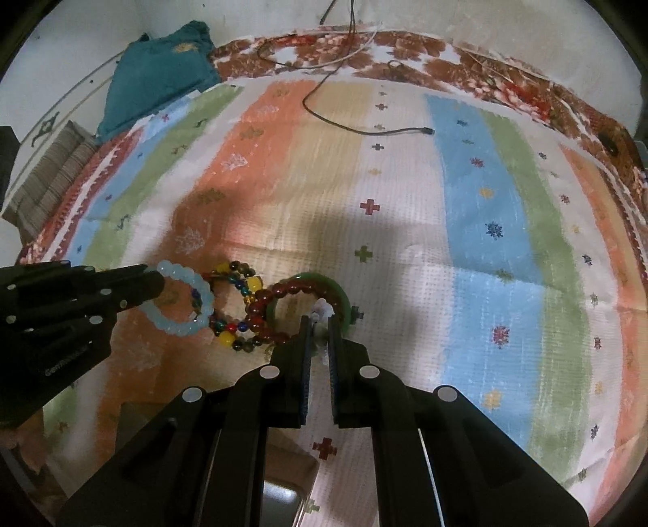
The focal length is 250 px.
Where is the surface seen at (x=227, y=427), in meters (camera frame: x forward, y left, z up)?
(0.053, 0.026, -0.044)

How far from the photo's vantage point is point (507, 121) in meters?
0.34

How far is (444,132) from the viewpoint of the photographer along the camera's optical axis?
30.9 cm

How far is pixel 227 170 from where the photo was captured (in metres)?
0.30

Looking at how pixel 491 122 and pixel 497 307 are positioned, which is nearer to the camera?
pixel 497 307

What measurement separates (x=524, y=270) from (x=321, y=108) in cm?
36.9

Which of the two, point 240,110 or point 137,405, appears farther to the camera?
point 240,110

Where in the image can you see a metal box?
[284, 499]

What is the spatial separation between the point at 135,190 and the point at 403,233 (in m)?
0.40

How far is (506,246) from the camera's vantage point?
0.21 metres

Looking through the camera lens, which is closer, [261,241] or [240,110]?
[261,241]

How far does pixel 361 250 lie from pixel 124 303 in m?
0.19

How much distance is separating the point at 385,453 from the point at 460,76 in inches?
27.63

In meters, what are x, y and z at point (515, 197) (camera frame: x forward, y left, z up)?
(0.245, -0.251, 0.088)

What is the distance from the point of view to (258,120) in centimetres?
34.8

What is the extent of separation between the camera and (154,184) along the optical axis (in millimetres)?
300

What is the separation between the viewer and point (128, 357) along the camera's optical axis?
7.16 inches

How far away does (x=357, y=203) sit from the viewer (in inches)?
9.89

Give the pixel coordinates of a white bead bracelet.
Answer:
[322,308]
